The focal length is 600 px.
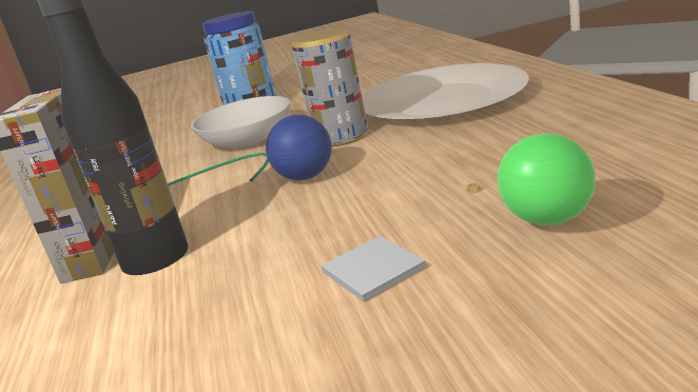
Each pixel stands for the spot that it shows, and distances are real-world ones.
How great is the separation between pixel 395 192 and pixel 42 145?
0.297m

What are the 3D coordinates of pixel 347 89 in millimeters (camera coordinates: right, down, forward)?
(-2, -118, 658)

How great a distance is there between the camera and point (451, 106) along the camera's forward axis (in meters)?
0.718

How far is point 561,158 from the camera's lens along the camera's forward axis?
0.411 metres

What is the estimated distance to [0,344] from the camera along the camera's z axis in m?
0.444

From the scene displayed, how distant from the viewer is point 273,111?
31.34 inches

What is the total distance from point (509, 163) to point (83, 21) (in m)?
0.327

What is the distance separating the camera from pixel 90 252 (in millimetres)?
503

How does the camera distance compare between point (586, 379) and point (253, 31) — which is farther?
point (253, 31)

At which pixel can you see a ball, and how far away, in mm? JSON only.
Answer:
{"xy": [298, 148], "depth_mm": 573}

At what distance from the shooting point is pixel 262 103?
80.7 cm

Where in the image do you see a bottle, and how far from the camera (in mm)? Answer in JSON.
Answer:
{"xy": [112, 142], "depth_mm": 451}

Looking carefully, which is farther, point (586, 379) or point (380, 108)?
point (380, 108)

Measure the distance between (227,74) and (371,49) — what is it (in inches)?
15.05

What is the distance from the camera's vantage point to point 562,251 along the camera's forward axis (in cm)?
41.5

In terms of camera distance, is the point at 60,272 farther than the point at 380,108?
No

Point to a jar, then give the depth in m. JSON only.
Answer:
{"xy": [238, 57], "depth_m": 0.808}

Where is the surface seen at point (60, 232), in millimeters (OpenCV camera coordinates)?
(-239, 30, 492)

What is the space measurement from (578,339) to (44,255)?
0.479 m

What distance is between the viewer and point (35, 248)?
0.591 meters
